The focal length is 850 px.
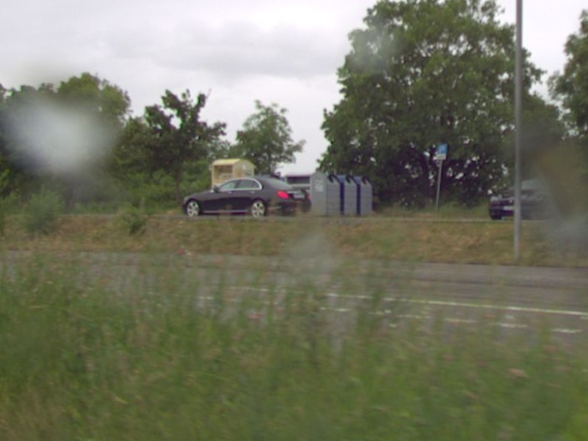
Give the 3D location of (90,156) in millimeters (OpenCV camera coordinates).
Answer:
(-9131, -2891, 40337)

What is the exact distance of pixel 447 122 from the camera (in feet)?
125

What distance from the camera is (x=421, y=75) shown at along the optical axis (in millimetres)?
38234

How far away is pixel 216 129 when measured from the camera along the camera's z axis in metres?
35.8

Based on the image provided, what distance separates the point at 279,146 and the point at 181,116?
21.1ft

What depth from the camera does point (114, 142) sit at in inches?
1706

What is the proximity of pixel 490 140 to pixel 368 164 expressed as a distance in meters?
9.77

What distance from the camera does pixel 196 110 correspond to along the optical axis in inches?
1425

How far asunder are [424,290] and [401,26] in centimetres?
3224

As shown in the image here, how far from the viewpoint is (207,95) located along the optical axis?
1444 inches

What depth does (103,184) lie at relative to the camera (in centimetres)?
4618

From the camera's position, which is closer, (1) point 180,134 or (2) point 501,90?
(1) point 180,134

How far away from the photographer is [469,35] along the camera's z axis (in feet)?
117

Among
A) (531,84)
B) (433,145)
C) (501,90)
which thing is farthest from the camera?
(501,90)

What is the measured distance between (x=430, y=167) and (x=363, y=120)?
24.4ft

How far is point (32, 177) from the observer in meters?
41.7

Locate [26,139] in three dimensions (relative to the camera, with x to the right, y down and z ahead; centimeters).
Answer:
(-1226, -370, 4137)

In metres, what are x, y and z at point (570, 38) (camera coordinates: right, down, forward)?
(9.06, -5.78, 26.94)

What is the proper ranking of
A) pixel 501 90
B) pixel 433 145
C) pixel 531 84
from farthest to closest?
pixel 501 90 > pixel 531 84 > pixel 433 145

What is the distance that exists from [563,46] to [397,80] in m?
9.92

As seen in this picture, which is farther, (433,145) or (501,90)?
(501,90)

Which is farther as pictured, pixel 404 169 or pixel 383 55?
pixel 404 169

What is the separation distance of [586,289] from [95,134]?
3766cm
